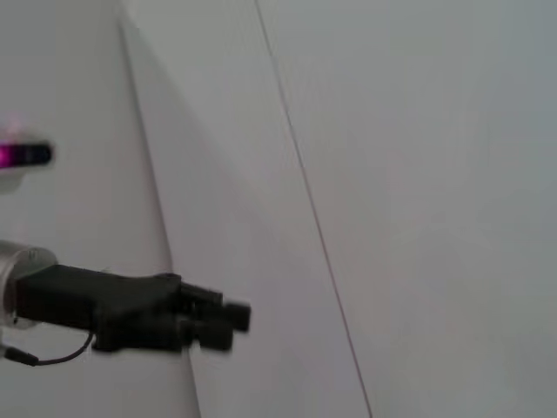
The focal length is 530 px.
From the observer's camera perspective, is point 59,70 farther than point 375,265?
Yes

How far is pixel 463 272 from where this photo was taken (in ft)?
1.672

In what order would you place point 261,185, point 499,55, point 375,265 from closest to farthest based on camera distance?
point 499,55
point 375,265
point 261,185

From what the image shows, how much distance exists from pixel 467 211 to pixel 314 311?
25.3cm

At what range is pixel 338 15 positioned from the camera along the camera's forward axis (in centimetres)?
60.7

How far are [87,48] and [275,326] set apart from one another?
622mm

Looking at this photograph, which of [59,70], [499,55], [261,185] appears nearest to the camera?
[499,55]

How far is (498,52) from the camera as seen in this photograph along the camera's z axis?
469 mm

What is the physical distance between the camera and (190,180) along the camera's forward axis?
87.5cm

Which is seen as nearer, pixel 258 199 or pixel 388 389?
pixel 388 389

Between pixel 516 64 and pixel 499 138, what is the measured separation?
6.3 centimetres

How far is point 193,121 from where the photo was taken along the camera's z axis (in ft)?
2.819

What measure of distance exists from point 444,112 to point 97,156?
638mm

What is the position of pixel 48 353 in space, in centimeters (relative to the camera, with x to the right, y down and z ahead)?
(-37.3, 22.5, 84.1)

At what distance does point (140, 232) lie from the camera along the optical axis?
94.1 centimetres

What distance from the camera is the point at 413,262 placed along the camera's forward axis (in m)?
0.547

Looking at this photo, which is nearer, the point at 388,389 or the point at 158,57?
the point at 388,389

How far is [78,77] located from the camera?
3.103 feet

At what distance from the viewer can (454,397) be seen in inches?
21.02

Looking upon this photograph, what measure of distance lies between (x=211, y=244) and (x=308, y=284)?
22.2 centimetres

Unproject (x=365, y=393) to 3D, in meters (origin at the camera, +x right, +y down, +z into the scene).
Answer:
(0.097, 0.218, 0.633)

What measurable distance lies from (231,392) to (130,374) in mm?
194

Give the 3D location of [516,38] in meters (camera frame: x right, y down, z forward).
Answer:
(0.200, -0.148, 0.458)
